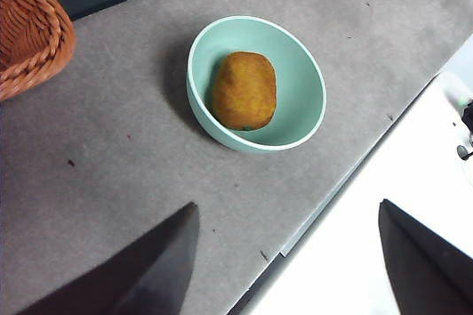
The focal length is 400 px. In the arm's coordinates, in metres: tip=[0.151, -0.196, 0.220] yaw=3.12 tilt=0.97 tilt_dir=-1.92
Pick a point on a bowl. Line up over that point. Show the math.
Bowl: pixel (307, 92)
Spot straight below the gripper: (167, 296)
Gap right in the image: about 0.090 m
Gap up in the image: about 0.168 m
Image right, in the arm's axes = (cos(yaw), sin(yaw)) = (cos(3.12), sin(3.12)) = (-1.000, 0.022)
Image up, in the arm's axes = (-sin(yaw), cos(yaw)) = (-0.022, -1.000)
Move = gap right * image right + gap up * image up = 0.090 * (-1.000, 0.022) + 0.168 * (-0.022, -1.000) = (-0.094, -0.166) m
Goal = tip + move = (0.151, -0.196) + (-0.094, -0.166) = (0.057, -0.362) m
Distance to move = sqrt((-0.094)^2 + (-0.166)^2) = 0.191 m
Lined up before moving (within 0.02 m)? 0.191 >= 0.02, so no
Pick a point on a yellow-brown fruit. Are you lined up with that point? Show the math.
Yellow-brown fruit: pixel (244, 89)
Spot straight below the gripper: (167, 296)
Gap right in the image: about 0.028 m
Gap up in the image: about 0.148 m
Image right, in the arm's axes = (cos(yaw), sin(yaw)) = (cos(3.12), sin(3.12)) = (-1.000, 0.022)
Image up, in the arm's axes = (-sin(yaw), cos(yaw)) = (-0.022, -1.000)
Move = gap right * image right + gap up * image up = 0.028 * (-1.000, 0.022) + 0.148 * (-0.022, -1.000) = (-0.031, -0.147) m
Goal = tip + move = (0.151, -0.196) + (-0.031, -0.147) = (0.120, -0.343) m
Distance to move = sqrt((-0.031)^2 + (-0.147)^2) = 0.150 m
Lined up (within 0.02 m)? 0.150 >= 0.02, so no
